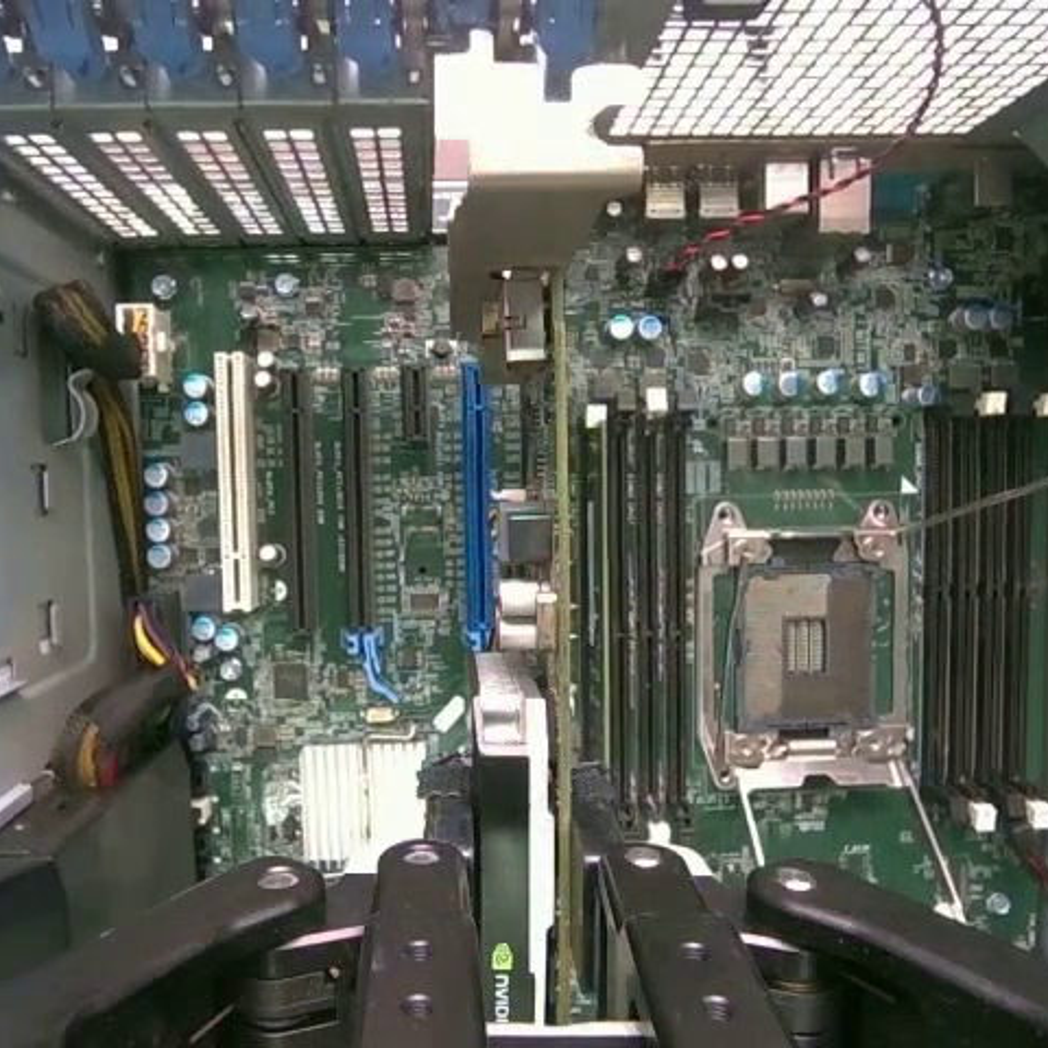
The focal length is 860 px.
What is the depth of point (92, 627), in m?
0.270
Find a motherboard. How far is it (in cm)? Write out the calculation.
Position in the image: (795, 394)
Opposite edges: (150, 521), (1044, 562)
Size in pixels = √((1044 - 150)² + (562 - 521)²) = 895 px
Real size ≈ 31.6 cm
Depth = focal length × real size / size in pixels = 860 × 31.6 / 895 = 30.4 cm
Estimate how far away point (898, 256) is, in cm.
30.0
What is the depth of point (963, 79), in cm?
22.5
